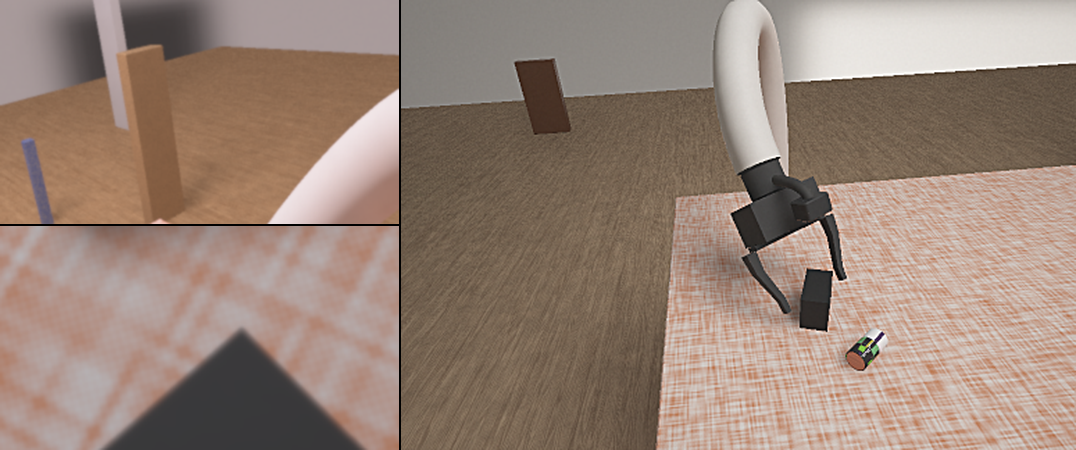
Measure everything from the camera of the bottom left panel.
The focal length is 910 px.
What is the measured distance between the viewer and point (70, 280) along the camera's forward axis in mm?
159

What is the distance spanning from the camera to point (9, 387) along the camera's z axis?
0.501 ft

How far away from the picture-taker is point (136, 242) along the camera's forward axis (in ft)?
0.529

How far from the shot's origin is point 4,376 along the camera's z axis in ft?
0.503

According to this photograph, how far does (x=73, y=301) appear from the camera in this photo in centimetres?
15.8
